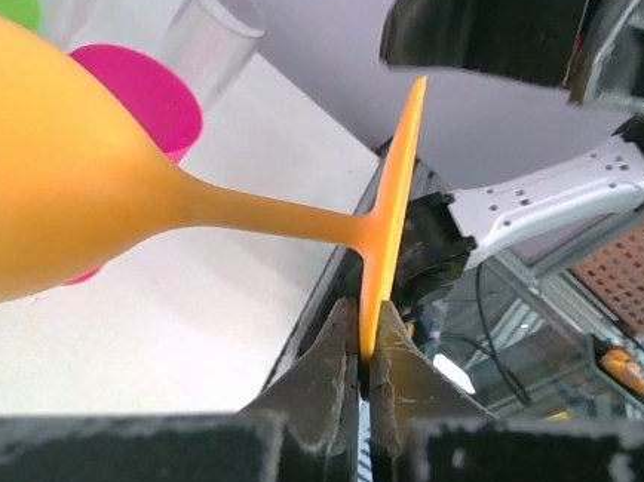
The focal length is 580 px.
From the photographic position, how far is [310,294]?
22.78 inches

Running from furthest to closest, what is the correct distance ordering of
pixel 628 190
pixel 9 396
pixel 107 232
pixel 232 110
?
pixel 232 110 → pixel 628 190 → pixel 9 396 → pixel 107 232

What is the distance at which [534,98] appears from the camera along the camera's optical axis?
0.727 m

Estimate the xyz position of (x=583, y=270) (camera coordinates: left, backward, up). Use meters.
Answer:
(-0.427, -0.906, -0.048)

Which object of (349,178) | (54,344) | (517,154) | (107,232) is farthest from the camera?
(517,154)

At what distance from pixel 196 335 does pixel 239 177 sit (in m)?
0.196

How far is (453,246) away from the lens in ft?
1.599

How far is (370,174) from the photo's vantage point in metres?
0.755

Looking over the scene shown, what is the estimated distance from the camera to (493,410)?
63.4cm

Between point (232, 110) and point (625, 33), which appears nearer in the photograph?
point (625, 33)

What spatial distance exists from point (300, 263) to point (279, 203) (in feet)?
1.495

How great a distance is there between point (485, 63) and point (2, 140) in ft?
0.557

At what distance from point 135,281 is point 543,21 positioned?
37.2cm

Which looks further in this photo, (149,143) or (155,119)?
(155,119)

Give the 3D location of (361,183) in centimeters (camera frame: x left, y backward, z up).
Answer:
(-5.1, -73.2, 7.3)

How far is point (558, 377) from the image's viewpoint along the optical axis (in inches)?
30.17

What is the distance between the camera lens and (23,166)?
0.125m

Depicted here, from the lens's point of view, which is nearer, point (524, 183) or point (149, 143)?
point (149, 143)

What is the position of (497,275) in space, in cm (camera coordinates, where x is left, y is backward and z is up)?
(-25.3, -81.2, -4.9)

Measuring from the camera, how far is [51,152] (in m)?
0.127

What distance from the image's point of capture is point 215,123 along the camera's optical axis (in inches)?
25.07

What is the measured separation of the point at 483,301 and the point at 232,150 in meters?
0.380

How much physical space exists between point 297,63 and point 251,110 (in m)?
0.154
